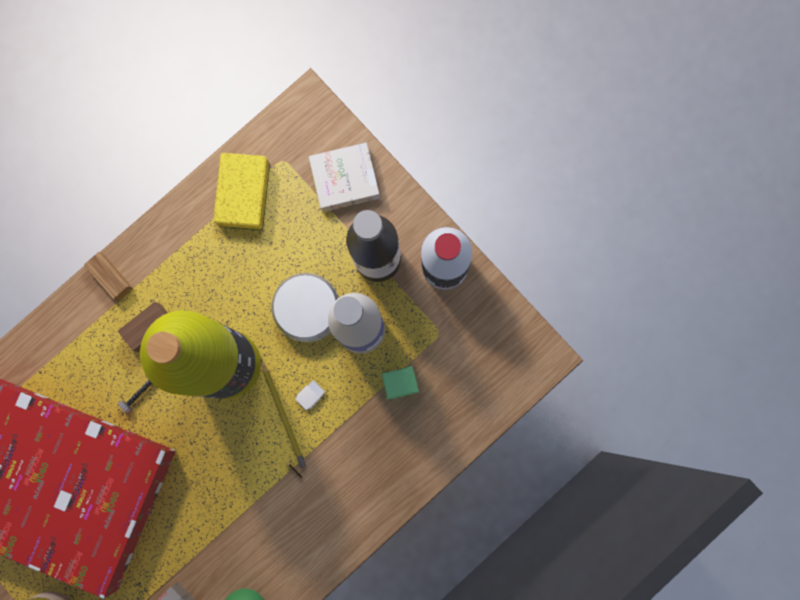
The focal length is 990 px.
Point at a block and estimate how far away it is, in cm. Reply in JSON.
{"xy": [400, 383], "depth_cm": 122.1}
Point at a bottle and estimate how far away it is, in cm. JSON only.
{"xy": [374, 246], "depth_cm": 108.7}
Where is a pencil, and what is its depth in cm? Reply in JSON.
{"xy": [283, 415], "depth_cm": 124.0}
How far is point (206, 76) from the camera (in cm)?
199.2
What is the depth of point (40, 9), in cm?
201.7
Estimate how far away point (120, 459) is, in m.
1.192
